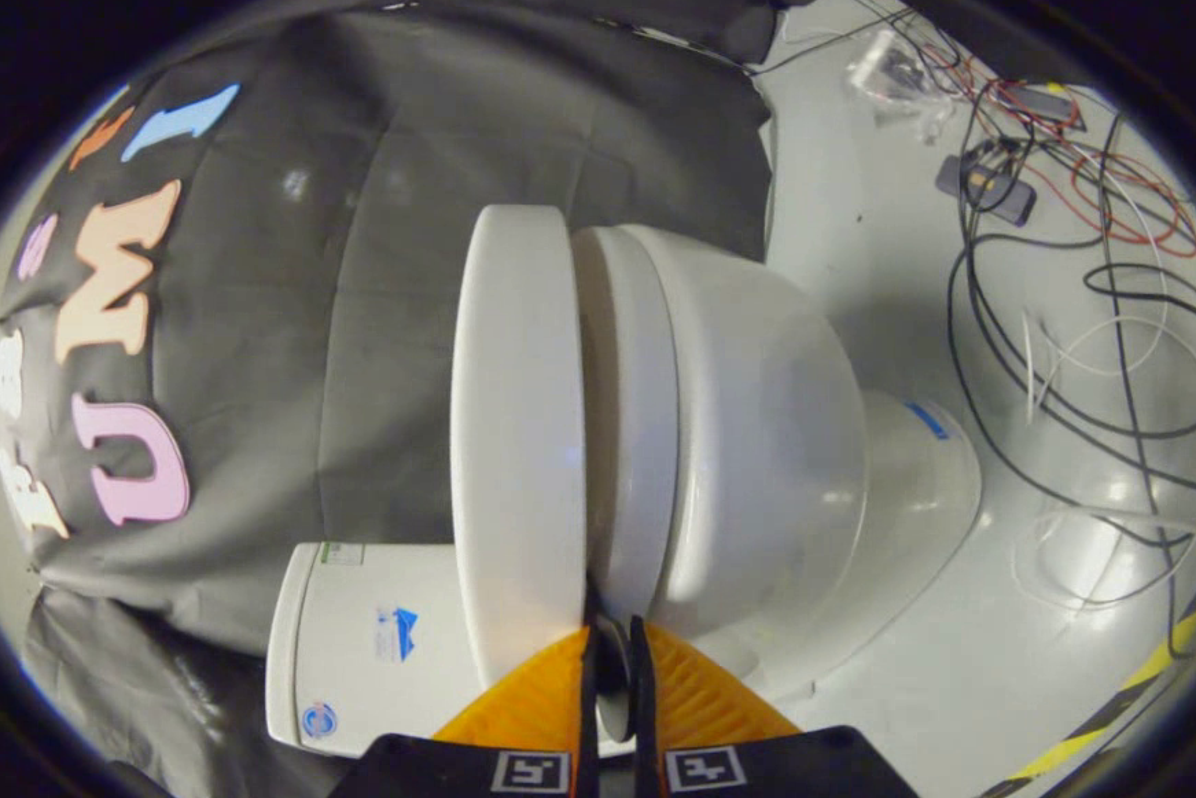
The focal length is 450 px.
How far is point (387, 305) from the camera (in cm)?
57.4
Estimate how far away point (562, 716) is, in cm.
8.9
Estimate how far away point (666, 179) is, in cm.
59.9
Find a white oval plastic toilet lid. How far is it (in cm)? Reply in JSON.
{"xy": [538, 550], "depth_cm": 12.4}
